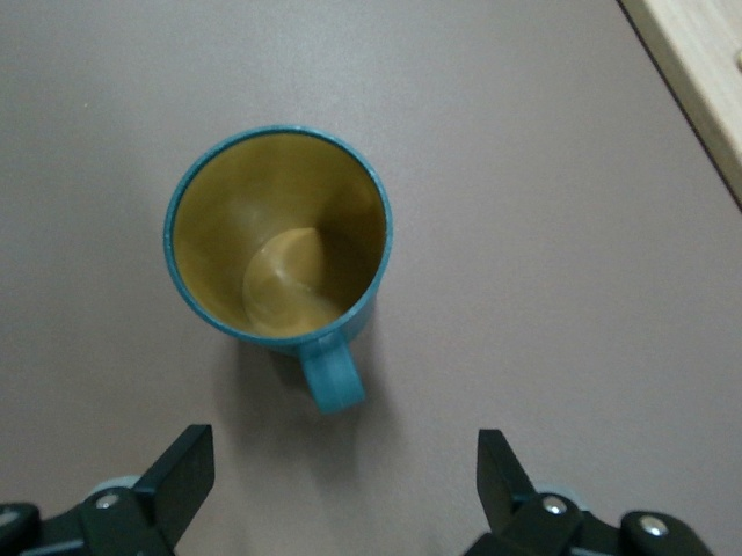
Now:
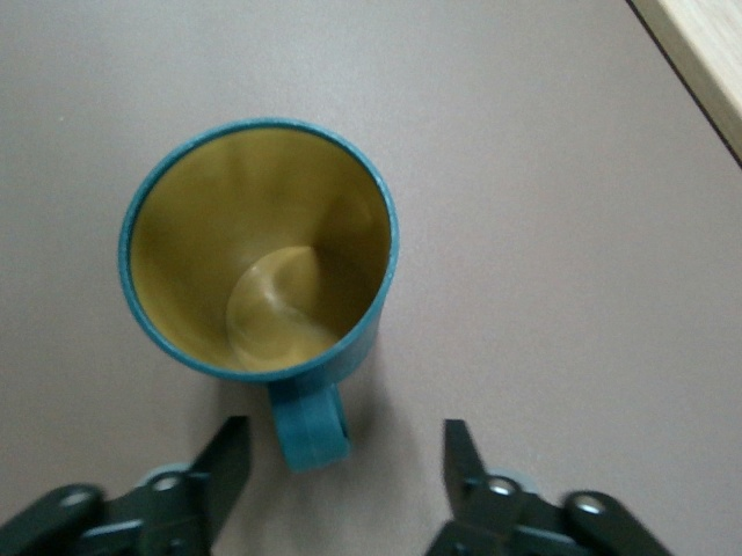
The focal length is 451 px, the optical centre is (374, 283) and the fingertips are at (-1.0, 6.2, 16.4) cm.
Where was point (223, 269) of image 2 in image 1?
[240, 248]
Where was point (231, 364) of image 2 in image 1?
[250, 329]
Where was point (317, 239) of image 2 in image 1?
[319, 221]
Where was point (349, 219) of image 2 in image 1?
[349, 205]
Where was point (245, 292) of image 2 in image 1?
[258, 268]
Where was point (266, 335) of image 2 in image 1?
[277, 306]
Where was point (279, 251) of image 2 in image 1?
[288, 232]
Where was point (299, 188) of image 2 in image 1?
[306, 180]
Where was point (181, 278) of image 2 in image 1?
[208, 256]
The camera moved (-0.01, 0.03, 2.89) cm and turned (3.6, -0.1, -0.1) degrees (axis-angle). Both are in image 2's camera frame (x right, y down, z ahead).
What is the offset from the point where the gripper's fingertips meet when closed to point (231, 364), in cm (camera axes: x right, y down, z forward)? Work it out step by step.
Same point in image 1: (250, 329)
Lens distortion: small
Corrected for the turn = (250, 329) rotated by (-3.6, 0.1, 0.1) degrees = (250, 358)
Disparity in x = 250 - 231 = 19 px
Pixels from centre = 250 - 374 = -124 px
Depth = (focal length * move right - pixels from centre * move ahead) / disparity = (451 * (-0.01) - (-124) * 2.89) / 19 = (-4.51 - (-358.36)) / 19 = 353.85 / 19 = 18.6 cm
Right of the camera = (x - centre x) * depth / focal length = (231 - 374) * 18.6 / 451 = -5.9 cm
Down from the camera = (y - centre y) * depth / focal length = (364 - 283) * 18.6 / 451 = 3.3 cm
From the fingertips = (right, down, depth) - fingertips = (-5.9, 3.3, 18.6) - (-1.0, 6.2, 16.4) = (-4.9, -2.9, 2.2) cm
Between the fingers? no
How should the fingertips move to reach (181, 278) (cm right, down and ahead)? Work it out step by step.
Same point in image 1: (208, 256)
Lens distortion: small
Corrected for the turn = (208, 256) rotated by (-3.6, 0.1, 0.1) degrees = (209, 284)
Disparity in x = 209 - 181 = 28 px
Pixels from centre = 209 - 374 = -165 px
Depth = (focal length * move right - pixels from centre * move ahead) / disparity = (451 * (-0.01) - (-165) * 2.89) / 28 = (-4.51 - (-476.85)) / 28 = 472.34 / 28 = 16.9 cm
Right of the camera = (x - centre x) * depth / focal length = (181 - 374) * 16.9 / 451 = -7.2 cm
Down from the camera = (y - centre y) * depth / focal length = (278 - 283) * 16.9 / 451 = -0.2 cm
From the fingertips = (right, down, depth) - fingertips = (-7.2, -0.2, 16.9) - (-1.0, 6.2, 16.4) = (-6.2, -6.4, 0.5) cm
Between the fingers? no
